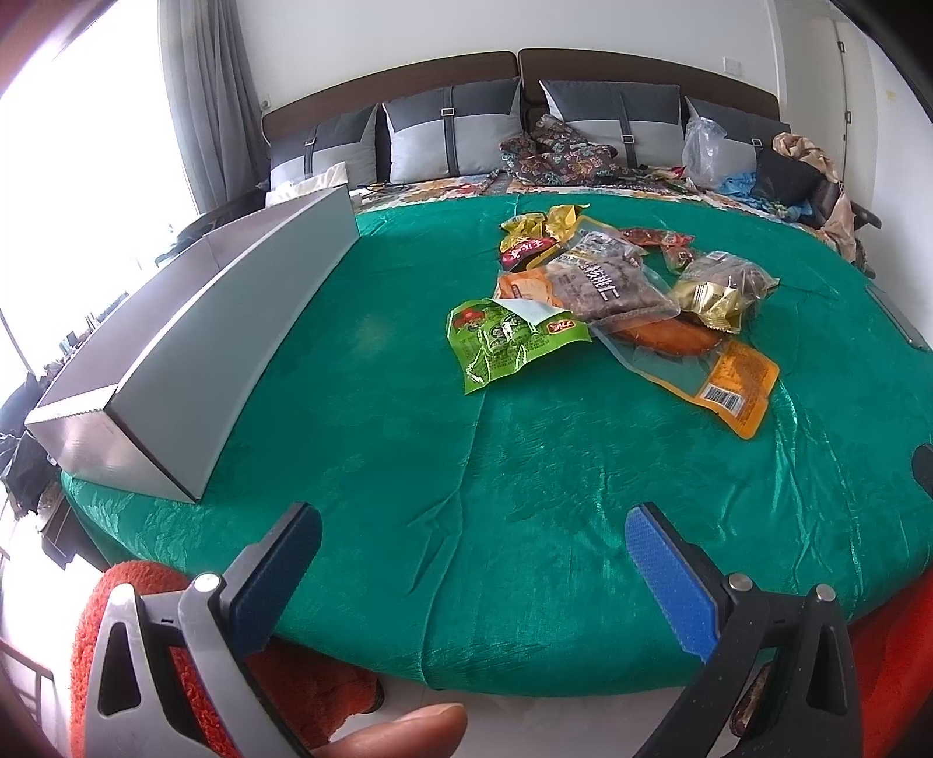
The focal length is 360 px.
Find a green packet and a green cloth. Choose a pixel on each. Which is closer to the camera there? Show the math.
Green packet: pixel (497, 335), depth ≈ 23.8 cm
Green cloth: pixel (471, 561), depth ≈ 15.6 cm
Depths: 15.6 < 23.8
Closer: green cloth
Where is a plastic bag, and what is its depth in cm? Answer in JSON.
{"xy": [704, 135], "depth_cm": 86.4}
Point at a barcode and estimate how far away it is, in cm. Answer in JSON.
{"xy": [730, 401], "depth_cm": 18.9}
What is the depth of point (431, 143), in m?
1.13
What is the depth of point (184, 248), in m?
1.12
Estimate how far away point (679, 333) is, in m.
0.23
